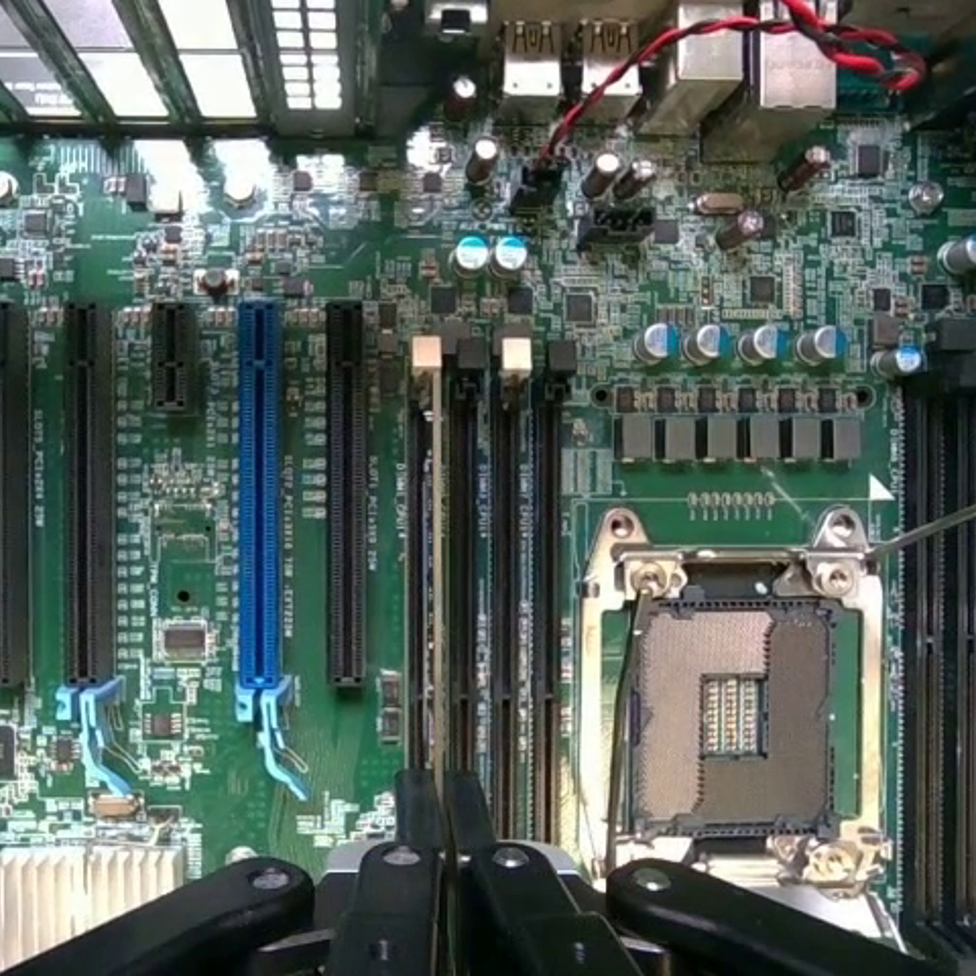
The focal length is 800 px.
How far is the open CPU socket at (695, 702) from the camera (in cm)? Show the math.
Real size ≈ 7.8 cm
Endpoints: (576, 702), (881, 702)
Size in pixels = 881 − 576 = 305 px
Depth = focal length × real size ÷ size in pixels = 800 × 7.8 ÷ 305 = 20.5 cm
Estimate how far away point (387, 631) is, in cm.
19.7
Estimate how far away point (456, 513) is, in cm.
19.6
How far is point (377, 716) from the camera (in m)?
0.20
